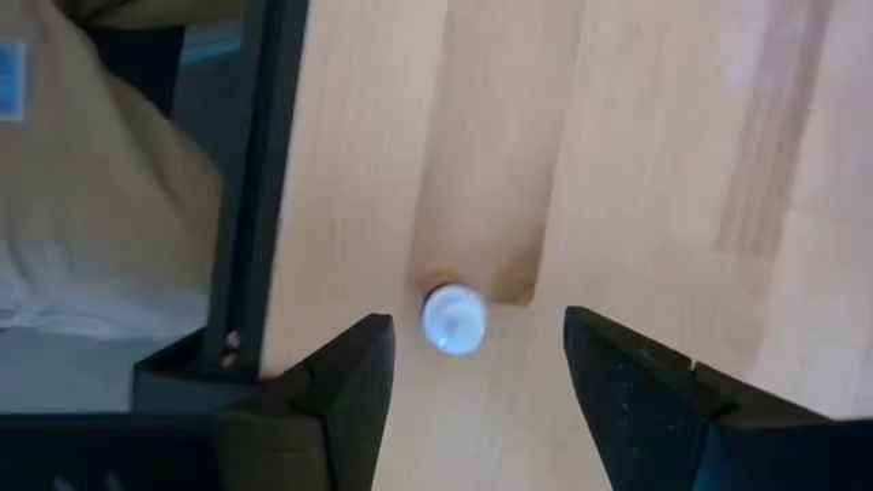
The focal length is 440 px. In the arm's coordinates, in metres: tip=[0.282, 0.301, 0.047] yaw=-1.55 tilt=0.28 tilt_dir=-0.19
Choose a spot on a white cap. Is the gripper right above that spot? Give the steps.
White cap: at (456, 307)
Where the gripper would land: (476, 314)
Error right in the image ~ -0.006 m
Error up in the image ~ 0.002 m
Image right, in the arm's axes = (cos(yaw), sin(yaw)) = (cos(-1.55), sin(-1.55)) = (0.021, -1.000)
Image up, in the arm's axes = (-sin(yaw), cos(yaw)) = (1.000, 0.021)
Move = error right * image right + error up * image up = -0.006 * (0.021, -1.000) + 0.002 * (1.000, 0.021) = (0.002, 0.006) m
New position = tip + move = (0.282, 0.301) + (0.002, 0.006) = (0.284, 0.307) m
Distance to move = sqrt(0.002**2 + 0.006**2) = 0.006 m
Lined up (within 0.02 m)? 0.006 < 0.02, so yes
